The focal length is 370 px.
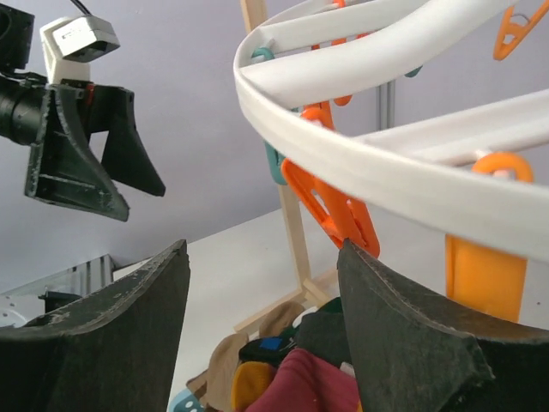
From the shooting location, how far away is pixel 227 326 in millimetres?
601

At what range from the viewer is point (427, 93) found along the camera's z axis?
0.780m

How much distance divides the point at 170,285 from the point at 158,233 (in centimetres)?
75.8

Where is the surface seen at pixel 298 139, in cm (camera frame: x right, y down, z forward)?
(0.8, -2.1, 11.9)

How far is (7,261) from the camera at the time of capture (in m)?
0.739

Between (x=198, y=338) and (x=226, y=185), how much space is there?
0.364 metres

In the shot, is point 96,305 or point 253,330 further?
point 253,330

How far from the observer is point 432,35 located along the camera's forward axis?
0.150 meters

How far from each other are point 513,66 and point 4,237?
0.966 metres

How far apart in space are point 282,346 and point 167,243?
0.557m

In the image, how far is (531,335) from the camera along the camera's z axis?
0.062 m

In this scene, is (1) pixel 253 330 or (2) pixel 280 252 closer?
(1) pixel 253 330

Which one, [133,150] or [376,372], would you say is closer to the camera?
[376,372]

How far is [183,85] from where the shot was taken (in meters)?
0.713

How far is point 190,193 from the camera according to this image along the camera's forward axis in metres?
0.821

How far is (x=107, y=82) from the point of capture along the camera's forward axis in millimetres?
662

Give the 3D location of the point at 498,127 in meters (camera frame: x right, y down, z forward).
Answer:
(0.065, -0.023, 0.108)

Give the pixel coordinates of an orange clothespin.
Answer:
(330, 206)
